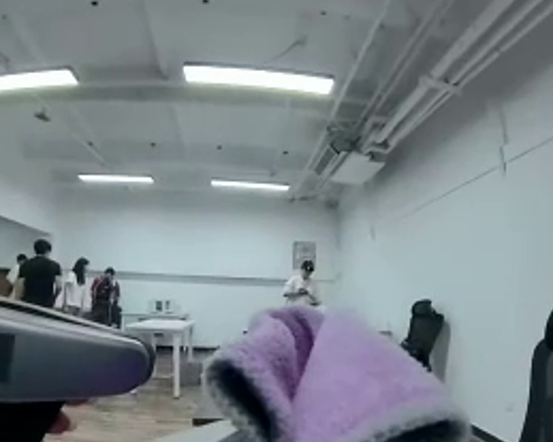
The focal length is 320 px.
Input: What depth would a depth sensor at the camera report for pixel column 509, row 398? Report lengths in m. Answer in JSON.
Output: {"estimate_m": 1.72}
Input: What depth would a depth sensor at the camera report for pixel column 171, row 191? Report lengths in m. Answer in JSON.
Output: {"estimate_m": 5.64}
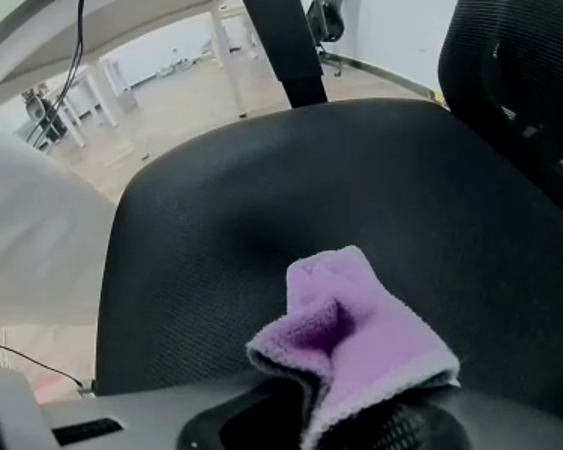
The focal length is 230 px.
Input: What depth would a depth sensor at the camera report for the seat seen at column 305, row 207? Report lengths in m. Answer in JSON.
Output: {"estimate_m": 0.16}
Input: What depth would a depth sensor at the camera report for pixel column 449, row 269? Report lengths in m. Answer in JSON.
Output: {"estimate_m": 0.11}
